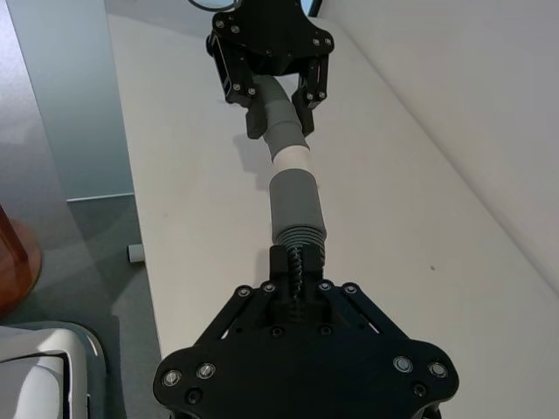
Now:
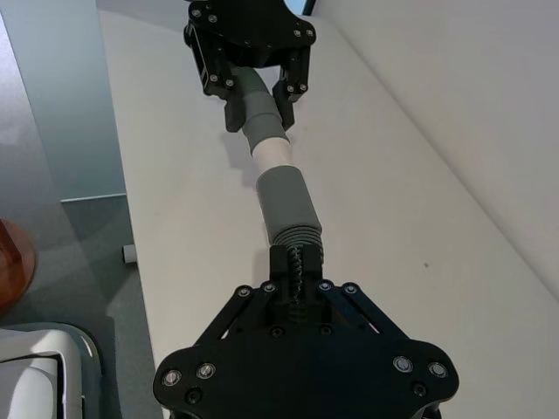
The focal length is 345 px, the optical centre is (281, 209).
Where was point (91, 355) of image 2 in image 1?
[96, 354]
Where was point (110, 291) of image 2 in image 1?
[115, 291]
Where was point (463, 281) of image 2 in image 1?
[471, 285]
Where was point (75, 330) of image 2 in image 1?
[81, 329]
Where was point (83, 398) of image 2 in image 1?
[88, 397]
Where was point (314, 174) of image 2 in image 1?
[321, 176]
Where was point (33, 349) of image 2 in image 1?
[40, 348]
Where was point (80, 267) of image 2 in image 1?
[86, 266]
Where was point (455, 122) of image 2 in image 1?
[463, 125]
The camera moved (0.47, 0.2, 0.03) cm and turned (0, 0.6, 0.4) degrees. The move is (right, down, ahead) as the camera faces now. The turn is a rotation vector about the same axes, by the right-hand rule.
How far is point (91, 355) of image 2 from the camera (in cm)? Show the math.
Match in image 1: (96, 354)
Lens distortion: small
Without the rotation = (96, 354) rotated by (0, -0.6, -0.4) degrees = (92, 356)
Parallax in x = 92 - 91 = 1 px, too small to triangulate
Depth: about 85.2 cm
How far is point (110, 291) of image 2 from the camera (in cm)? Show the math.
Match in image 1: (115, 291)
Lens distortion: small
Without the rotation = (115, 291) rotated by (0, -0.6, -0.4) degrees = (111, 293)
Parallax in y = 293 - 291 = 2 px, too small to triangulate
Depth: about 103.9 cm
